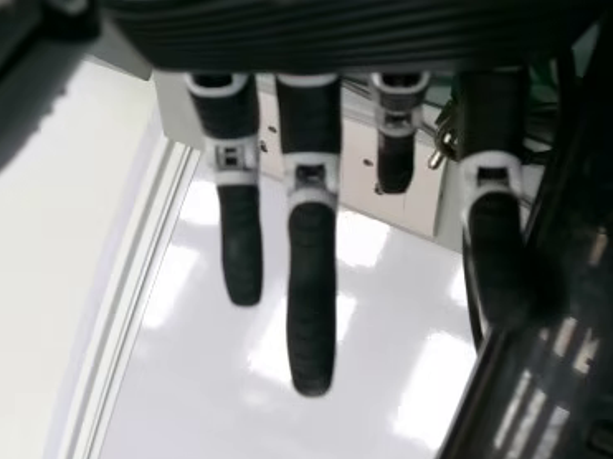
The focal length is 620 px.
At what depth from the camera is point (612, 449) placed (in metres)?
0.059

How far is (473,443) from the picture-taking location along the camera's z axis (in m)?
0.066

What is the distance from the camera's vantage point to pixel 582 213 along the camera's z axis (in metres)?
0.063

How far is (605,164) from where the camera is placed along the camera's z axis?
0.062m

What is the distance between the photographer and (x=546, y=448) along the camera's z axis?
62mm

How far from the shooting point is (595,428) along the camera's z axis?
60mm

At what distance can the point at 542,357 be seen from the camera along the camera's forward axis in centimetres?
6.3

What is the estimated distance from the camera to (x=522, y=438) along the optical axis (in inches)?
2.50
